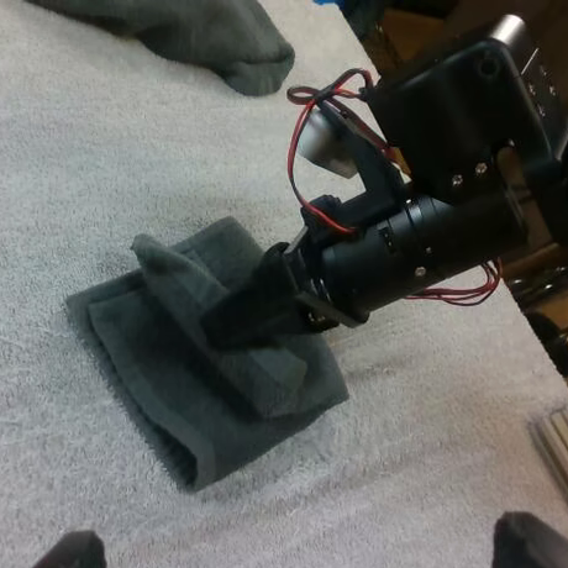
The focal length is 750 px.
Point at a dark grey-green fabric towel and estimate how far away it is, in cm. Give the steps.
Pixel: (211, 408)
Edges: (134, 242), (272, 445)
Apparent span = √((272 − 134)² + (445 − 242)²) = 245 px
Physical span ≈ 13.4 cm
Depth = focal length × physical span / apparent span = 750 × 13.4 / 245 = 41.0 cm
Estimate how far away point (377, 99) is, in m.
0.303
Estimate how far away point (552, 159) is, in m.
0.290
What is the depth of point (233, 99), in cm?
55.5
